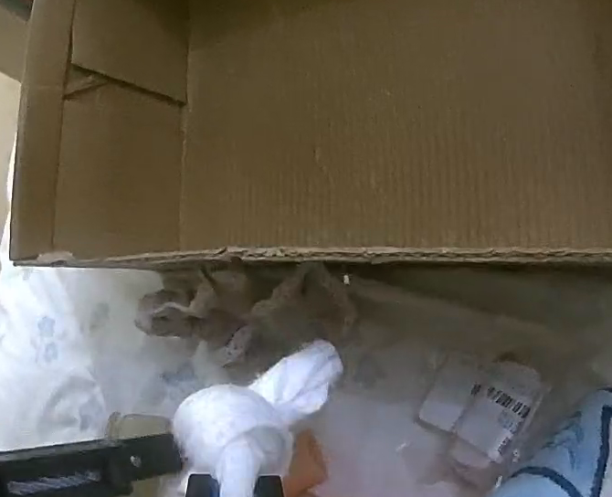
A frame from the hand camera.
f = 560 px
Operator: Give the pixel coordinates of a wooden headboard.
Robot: Not visible
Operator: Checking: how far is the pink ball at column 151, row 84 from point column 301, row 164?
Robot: Pink ball not visible
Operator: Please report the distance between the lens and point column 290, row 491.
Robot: 205 mm
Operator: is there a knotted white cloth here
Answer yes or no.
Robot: Yes
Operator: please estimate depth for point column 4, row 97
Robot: 1779 mm
